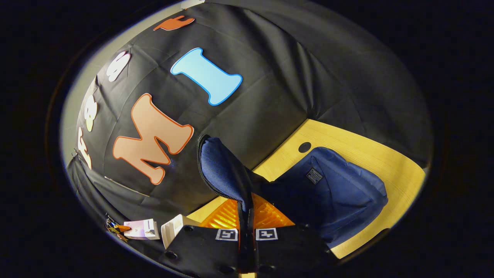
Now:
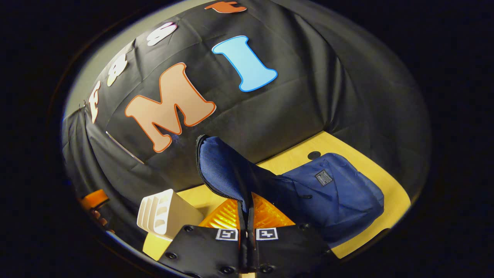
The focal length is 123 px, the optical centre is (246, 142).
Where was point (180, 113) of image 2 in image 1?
[162, 144]
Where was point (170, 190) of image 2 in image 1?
[180, 215]
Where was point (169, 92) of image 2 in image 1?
[144, 126]
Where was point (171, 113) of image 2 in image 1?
[154, 146]
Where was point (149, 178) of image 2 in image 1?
[160, 207]
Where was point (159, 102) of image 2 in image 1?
[140, 138]
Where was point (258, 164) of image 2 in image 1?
[254, 170]
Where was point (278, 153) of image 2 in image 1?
[269, 154]
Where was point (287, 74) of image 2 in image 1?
[252, 75]
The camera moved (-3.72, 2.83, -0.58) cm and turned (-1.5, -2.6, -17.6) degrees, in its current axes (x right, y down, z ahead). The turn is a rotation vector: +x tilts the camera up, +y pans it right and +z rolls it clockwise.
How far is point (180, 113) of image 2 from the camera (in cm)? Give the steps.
In image 1: (162, 144)
Lens distortion: too large to triangulate
Depth by eye ≈ 44.4 cm
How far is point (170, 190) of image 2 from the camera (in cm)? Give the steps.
In image 1: (180, 215)
Lens distortion: too large to triangulate
Depth by eye ≈ 38.3 cm
